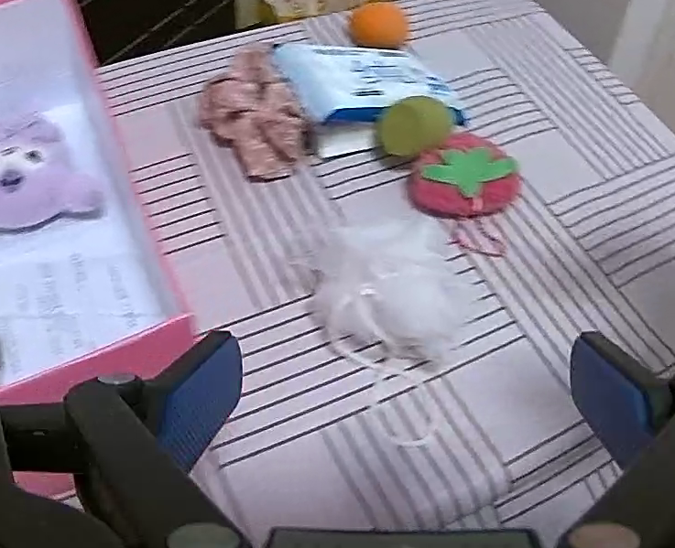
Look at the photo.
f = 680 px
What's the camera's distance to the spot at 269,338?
~37.3cm

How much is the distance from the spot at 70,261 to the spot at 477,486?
~26.3cm

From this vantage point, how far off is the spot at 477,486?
~32.6cm

